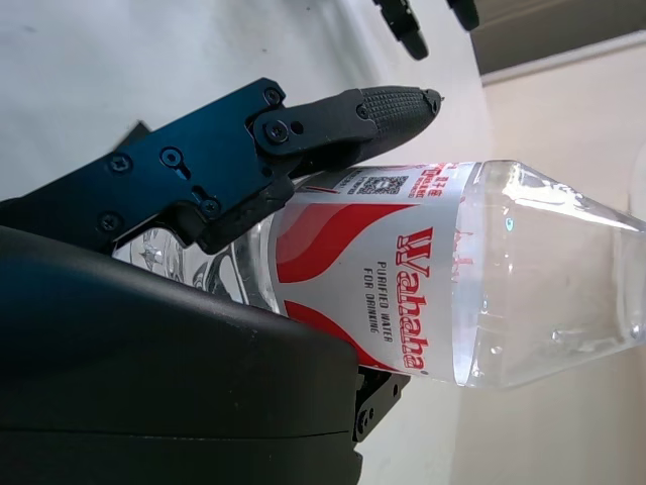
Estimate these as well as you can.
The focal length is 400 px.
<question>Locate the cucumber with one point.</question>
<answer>I can't see the cucumber here.</answer>
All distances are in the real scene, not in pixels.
<question>How far are point (x=393, y=342) and point (x=244, y=140) from each other?</question>
<answer>5.6 centimeters</answer>
